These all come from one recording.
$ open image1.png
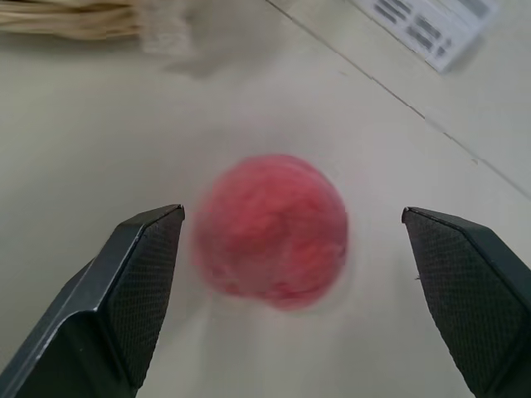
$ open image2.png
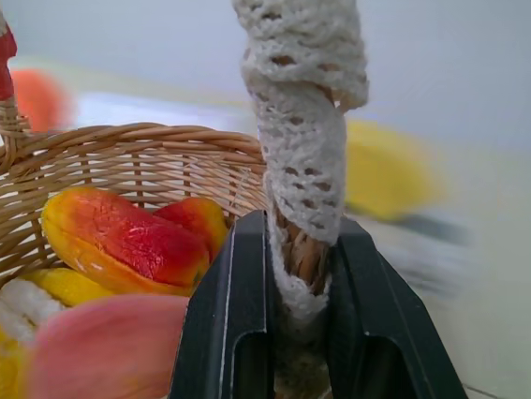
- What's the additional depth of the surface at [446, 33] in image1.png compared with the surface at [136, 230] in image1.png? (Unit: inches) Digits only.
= 5.9
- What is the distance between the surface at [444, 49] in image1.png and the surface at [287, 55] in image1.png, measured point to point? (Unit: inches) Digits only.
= 4.5
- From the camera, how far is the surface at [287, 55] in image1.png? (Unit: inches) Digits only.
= 8.2
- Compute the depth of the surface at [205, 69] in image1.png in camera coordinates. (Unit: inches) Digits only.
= 7.3
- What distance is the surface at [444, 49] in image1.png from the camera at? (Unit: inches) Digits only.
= 9.0
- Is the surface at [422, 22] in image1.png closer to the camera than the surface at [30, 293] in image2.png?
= Nope
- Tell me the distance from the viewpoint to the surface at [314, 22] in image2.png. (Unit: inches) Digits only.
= 2.2
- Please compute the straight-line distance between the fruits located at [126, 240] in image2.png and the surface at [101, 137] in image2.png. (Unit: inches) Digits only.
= 2.8
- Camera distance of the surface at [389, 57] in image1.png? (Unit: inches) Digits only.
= 9.0
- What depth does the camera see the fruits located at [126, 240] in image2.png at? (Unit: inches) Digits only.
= 7.4
